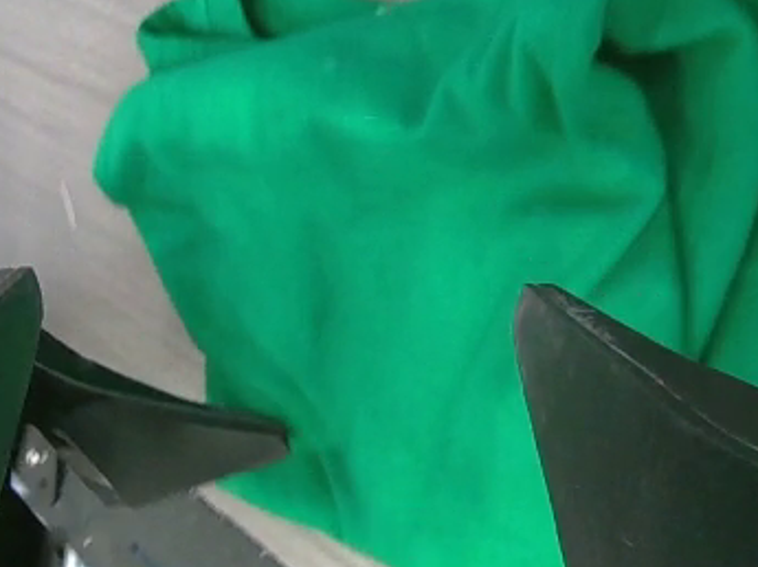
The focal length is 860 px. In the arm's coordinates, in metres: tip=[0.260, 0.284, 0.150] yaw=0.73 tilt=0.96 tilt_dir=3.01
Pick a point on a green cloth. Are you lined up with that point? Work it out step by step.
Green cloth: pixel (633, 126)
Where the gripper would land if lowered straight down: (544, 203)
Offset right in the picture ≈ 0.024 m
Offset up in the picture ≈ 0.022 m
Picture right, in the arm's axes = (cos(yaw), sin(yaw)) = (cos(0.73), sin(0.73)) = (0.745, 0.667)
Picture up, in the arm's axes = (-sin(yaw), cos(yaw)) = (-0.667, 0.745)
Move = offset right * picture right + offset up * picture up = 0.024 * (0.745, 0.667) + 0.022 * (-0.667, 0.745) = (0.003, 0.032) m
New position = tip + move = (0.260, 0.284) + (0.003, 0.032) = (0.263, 0.316) m
Length of the move = sqrt(0.003^2 + 0.032^2) = 0.032 m
Lined up (within 0.02 m)? 0.032 >= 0.02, so no
